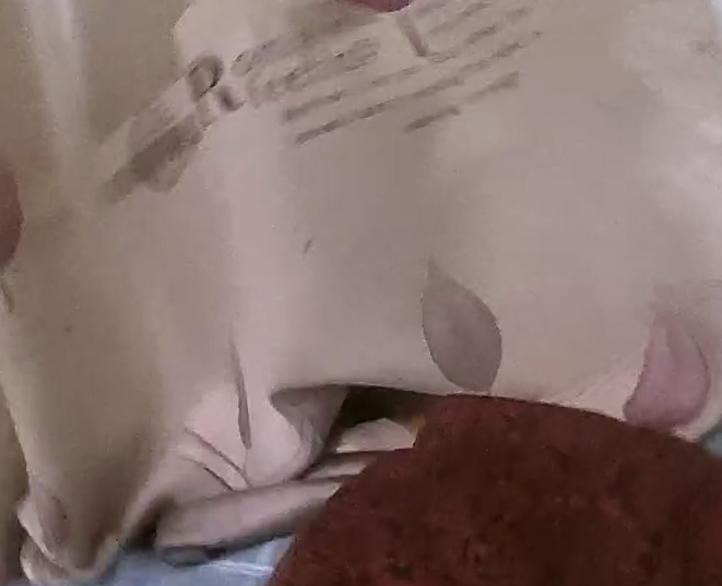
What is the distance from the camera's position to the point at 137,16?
24.74 inches

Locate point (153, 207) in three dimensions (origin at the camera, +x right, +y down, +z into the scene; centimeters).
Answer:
(-18.4, -8.0, 70.3)

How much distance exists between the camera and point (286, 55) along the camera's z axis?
480 millimetres

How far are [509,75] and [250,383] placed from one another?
31.9 centimetres

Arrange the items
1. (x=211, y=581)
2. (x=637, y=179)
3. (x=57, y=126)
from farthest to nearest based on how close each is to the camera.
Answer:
(x=57, y=126), (x=211, y=581), (x=637, y=179)

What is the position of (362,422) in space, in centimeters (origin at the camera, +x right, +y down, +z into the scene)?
(0.0, 9.4, 58.9)

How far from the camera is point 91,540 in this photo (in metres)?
0.718

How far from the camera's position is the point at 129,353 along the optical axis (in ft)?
2.424

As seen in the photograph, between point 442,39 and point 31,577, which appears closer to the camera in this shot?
point 442,39

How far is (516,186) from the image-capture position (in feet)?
1.643

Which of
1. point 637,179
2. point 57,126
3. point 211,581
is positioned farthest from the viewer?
point 57,126

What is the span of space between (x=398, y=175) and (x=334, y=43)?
0.094 m

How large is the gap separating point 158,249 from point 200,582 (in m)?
0.293

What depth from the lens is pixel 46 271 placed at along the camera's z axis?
2.241 ft

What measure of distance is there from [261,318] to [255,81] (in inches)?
6.13

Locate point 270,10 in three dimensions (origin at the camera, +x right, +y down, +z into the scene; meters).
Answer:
(-0.061, -0.175, 0.479)

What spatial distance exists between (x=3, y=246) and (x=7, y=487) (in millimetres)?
346

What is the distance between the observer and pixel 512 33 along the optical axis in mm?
471

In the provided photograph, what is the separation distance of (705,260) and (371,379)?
225mm

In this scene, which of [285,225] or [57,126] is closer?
[285,225]

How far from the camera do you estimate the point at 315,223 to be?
1.661ft

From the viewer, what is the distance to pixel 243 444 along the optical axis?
0.689 m

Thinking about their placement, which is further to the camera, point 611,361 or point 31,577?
point 31,577
